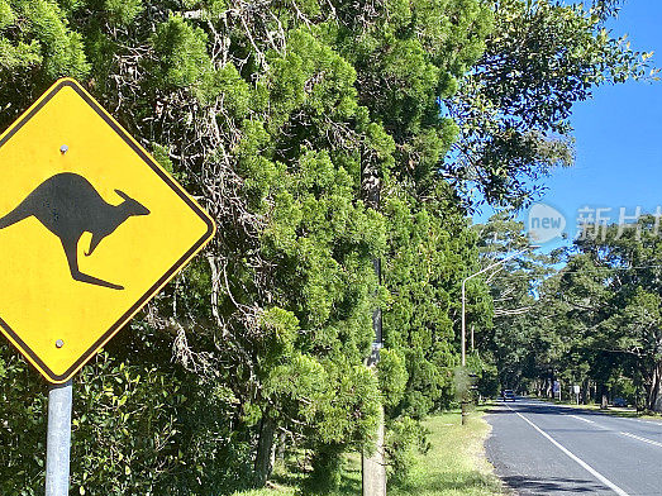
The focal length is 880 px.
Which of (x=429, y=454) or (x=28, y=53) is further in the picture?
(x=429, y=454)

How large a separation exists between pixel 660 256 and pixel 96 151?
6536cm

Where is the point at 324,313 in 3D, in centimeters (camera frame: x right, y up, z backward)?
(-4, -37, -504)

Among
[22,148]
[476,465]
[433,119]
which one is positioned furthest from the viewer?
[476,465]

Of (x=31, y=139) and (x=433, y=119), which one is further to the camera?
(x=433, y=119)

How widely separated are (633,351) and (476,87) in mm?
58326

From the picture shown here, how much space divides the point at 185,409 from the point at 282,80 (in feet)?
9.70

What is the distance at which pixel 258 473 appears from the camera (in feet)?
40.4

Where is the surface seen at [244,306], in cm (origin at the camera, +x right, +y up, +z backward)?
(-51, -35, -522)

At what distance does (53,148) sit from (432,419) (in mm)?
43679

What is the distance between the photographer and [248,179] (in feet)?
15.8

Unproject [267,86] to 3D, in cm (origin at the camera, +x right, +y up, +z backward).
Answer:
(-36, 93, -501)

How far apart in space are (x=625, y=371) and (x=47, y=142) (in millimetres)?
76183

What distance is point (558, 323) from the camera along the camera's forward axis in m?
80.7

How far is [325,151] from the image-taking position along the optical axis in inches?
212

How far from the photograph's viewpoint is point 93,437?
564cm

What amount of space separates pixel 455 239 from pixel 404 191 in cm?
667

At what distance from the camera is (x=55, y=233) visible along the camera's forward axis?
2419 mm

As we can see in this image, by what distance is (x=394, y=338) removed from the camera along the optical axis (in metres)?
10.1

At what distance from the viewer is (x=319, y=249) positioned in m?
4.99

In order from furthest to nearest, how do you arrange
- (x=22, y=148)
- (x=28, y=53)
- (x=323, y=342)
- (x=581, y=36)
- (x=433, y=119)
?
(x=581, y=36)
(x=433, y=119)
(x=323, y=342)
(x=28, y=53)
(x=22, y=148)

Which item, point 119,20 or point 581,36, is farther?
point 581,36

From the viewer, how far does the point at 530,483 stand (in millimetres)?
17577
